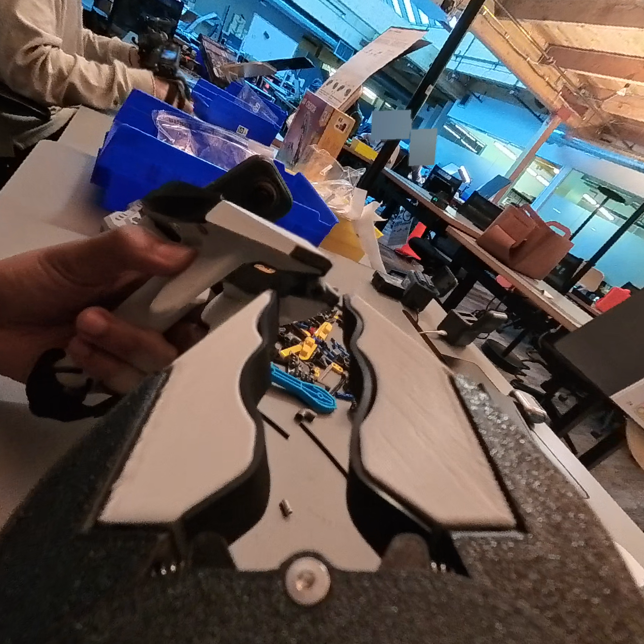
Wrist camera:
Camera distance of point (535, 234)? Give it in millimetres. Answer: roughly 2064 mm
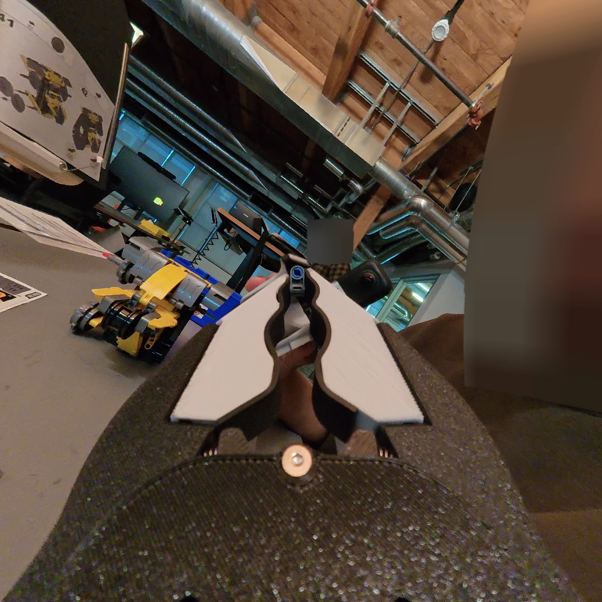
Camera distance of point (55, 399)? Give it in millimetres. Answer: roughly 185 mm
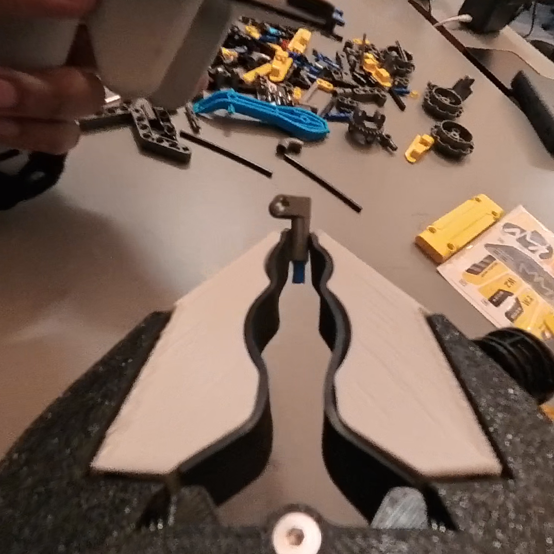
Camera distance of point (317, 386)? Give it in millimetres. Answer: roughly 194 mm
